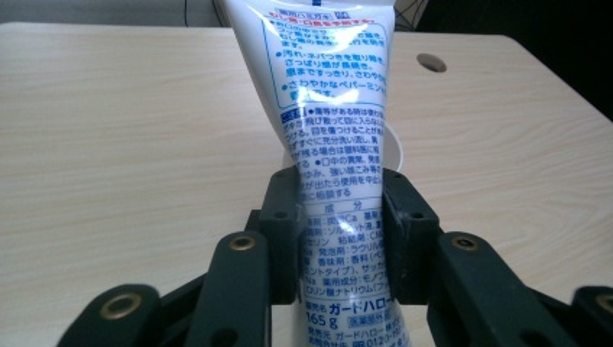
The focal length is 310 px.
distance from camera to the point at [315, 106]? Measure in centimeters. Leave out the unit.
8.9

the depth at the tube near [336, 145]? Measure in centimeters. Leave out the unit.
8.8

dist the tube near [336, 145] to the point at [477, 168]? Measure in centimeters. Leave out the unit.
32.5

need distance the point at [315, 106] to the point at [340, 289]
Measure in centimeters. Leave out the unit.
5.1

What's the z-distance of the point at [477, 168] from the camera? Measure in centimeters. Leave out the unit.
35.4

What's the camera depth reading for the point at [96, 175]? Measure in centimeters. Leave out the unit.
25.8

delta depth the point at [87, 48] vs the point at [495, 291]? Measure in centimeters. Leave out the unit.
28.9

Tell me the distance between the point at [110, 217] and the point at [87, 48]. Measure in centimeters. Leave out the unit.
22.3

